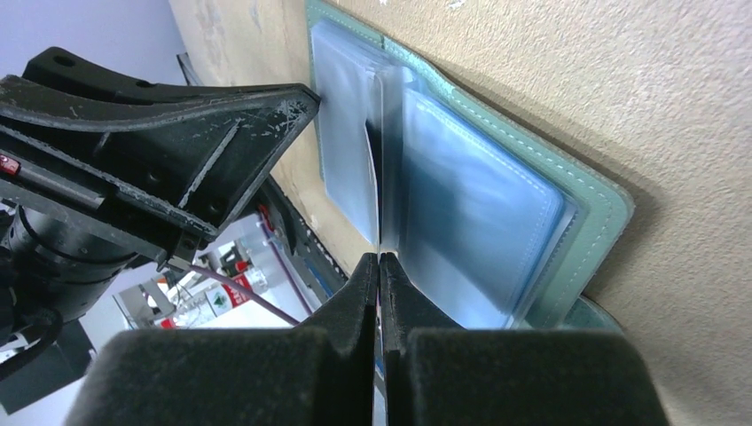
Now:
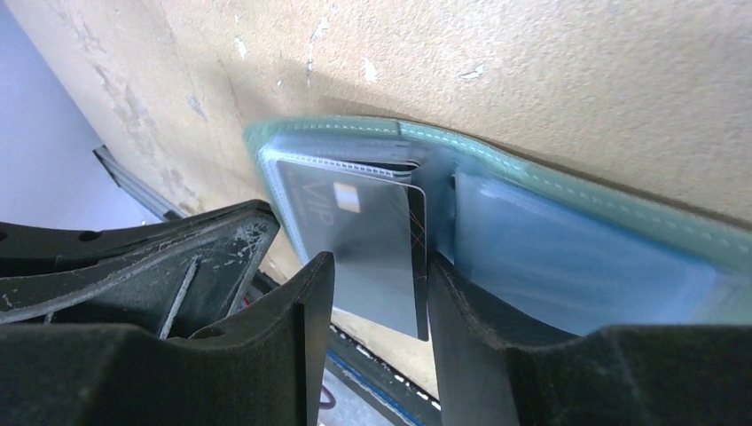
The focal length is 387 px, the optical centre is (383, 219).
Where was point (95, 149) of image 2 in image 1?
[178, 54]
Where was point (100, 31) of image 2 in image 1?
out of view
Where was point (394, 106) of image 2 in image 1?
[397, 32]
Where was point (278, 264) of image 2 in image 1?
[298, 188]
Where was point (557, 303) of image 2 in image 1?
[487, 242]
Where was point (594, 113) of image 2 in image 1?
[543, 52]
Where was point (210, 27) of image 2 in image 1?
out of view
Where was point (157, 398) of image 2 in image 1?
on the gripper
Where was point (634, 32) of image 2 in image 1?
out of view
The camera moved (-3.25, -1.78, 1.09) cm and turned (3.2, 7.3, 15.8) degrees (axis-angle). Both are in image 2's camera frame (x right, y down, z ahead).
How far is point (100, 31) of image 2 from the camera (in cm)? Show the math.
Match in image 1: out of view, so can't triangulate
Depth by eye: about 25.5 cm
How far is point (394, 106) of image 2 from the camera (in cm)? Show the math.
Match in image 1: (397, 32)
Lens distortion: small
Without the rotation = (397, 32) rotated by (-3.2, -7.3, -15.8) degrees = (300, 66)
Shift in x = 300 - 394 = -94 px
Pixels from centre = 300 - 383 = -83 px
Depth = (focal length * move right - pixels from centre * move ahead) / shift = (387 * (-3.25) - (-83) * 1.09) / (-94) = (-1257.75 - (-90.47)) / (-94) = -1167.28 / (-94) = 12.4 cm
